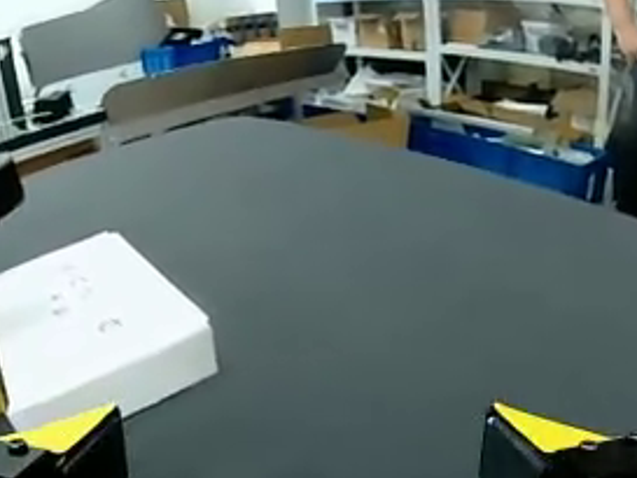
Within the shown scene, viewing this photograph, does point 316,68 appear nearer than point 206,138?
No

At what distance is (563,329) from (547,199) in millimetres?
255

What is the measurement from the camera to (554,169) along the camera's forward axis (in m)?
2.147

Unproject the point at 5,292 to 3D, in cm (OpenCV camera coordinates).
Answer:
(-25.0, 4.2, 33.6)

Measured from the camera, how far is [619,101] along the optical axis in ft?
7.329

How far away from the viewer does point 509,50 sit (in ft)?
8.180

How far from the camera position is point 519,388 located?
279mm

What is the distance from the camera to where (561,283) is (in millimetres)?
376

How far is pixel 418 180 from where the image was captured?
61.2 cm

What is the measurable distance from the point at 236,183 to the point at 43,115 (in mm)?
1157

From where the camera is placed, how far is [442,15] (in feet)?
9.279

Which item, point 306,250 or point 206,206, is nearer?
point 306,250

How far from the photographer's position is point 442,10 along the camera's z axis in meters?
2.837

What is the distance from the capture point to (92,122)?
57.04 inches

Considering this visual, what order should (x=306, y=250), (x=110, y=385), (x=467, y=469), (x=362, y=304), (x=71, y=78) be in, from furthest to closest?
1. (x=71, y=78)
2. (x=306, y=250)
3. (x=362, y=304)
4. (x=110, y=385)
5. (x=467, y=469)

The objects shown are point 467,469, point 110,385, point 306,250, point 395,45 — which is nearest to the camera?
point 467,469

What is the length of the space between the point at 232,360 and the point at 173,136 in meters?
0.695

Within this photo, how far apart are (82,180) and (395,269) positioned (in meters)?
0.554

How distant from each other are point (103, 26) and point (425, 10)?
6.990ft

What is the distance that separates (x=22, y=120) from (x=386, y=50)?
2548 mm

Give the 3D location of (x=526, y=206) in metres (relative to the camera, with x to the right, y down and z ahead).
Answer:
(0.233, -0.037, 0.519)

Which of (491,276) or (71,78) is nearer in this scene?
(491,276)

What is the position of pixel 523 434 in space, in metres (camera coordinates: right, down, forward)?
(0.042, 0.039, 0.088)
